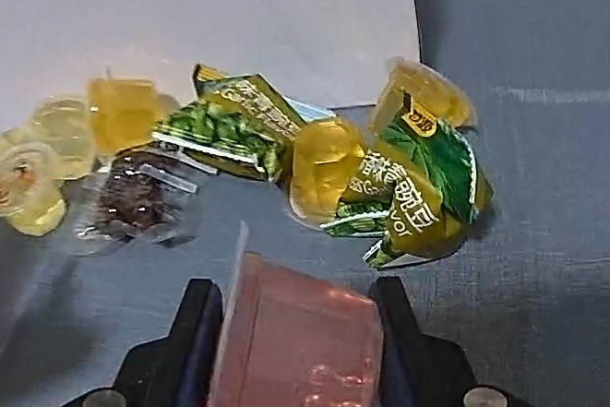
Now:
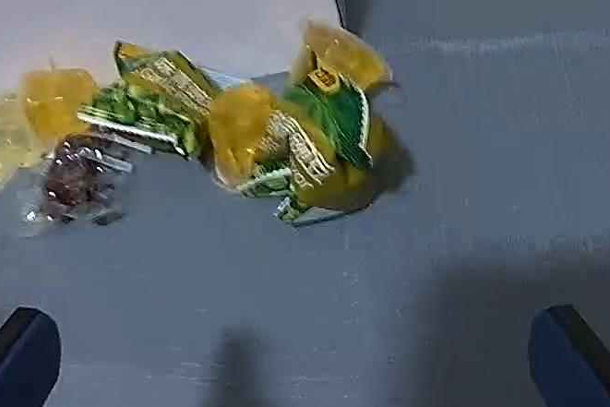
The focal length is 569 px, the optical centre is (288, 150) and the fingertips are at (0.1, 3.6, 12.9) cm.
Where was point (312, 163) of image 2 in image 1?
[416, 213]
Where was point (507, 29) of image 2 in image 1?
[580, 81]
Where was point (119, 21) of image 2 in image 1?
[185, 36]
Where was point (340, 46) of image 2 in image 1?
[431, 88]
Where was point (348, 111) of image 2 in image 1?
[451, 161]
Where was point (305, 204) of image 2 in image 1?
[397, 250]
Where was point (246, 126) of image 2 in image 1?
[333, 162]
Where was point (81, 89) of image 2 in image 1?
[148, 102]
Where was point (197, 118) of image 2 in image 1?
[280, 140]
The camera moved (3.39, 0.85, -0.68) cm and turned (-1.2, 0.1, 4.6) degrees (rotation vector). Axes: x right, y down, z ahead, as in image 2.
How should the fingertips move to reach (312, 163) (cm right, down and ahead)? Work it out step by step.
Same point in image 1: (416, 213)
Lens distortion: small
Without the rotation = (416, 213) rotated by (1.2, -0.1, -4.6) degrees = (419, 191)
Shift in x = 419 - 312 = 107 px
Pixels from centre = 419 - 288 = 131 px
Depth = (focal length * move right - pixels from centre * move ahead) / shift = (569 * 3.39 - 131 * (-0.68)) / 107 = (1928.91 - (-89.08)) / 107 = 2017.99 / 107 = 18.9 cm
Right of the camera = (x - centre x) * depth / focal length = (312 - 288) * 18.9 / 569 = 0.8 cm
Down from the camera = (y - centre y) * depth / focal length = (163 - 150) * 18.9 / 569 = 0.4 cm
Offset = (right, down, depth) - fingertips = (0.8, 0.4, 18.9) - (0.1, 3.6, 12.9) = (0.7, -3.2, 6.0) cm
Is that point where the fingertips would close? no
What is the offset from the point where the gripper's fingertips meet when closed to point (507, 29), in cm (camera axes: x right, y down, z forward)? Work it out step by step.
Same point in image 1: (580, 81)
Lens distortion: too large to triangulate
Depth ~ 26.3 cm
Right of the camera ~ 10.8 cm
Down from the camera ~ -6.0 cm
Offset = (right, down, depth) - fingertips = (10.8, -6.0, 26.3) - (0.1, 3.6, 12.9) = (10.7, -9.6, 13.4) cm
Is that point where the fingertips would close? no
